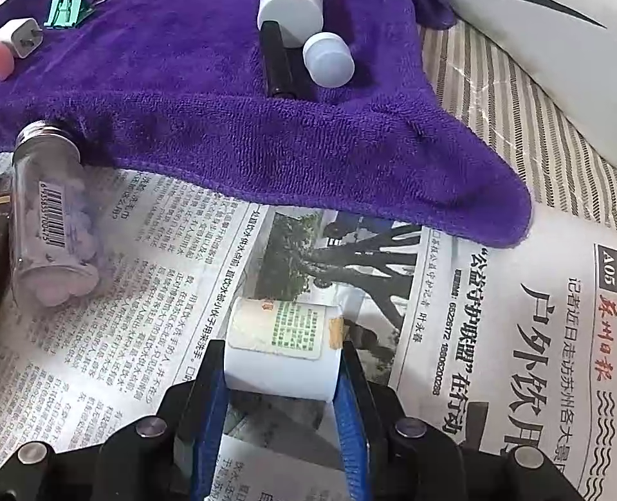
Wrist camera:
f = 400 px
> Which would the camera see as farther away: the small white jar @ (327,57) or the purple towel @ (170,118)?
the small white jar
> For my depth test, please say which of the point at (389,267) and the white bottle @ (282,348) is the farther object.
Looks like the point at (389,267).
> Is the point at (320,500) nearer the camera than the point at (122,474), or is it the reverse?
The point at (122,474), I think.
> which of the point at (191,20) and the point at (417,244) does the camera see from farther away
the point at (191,20)
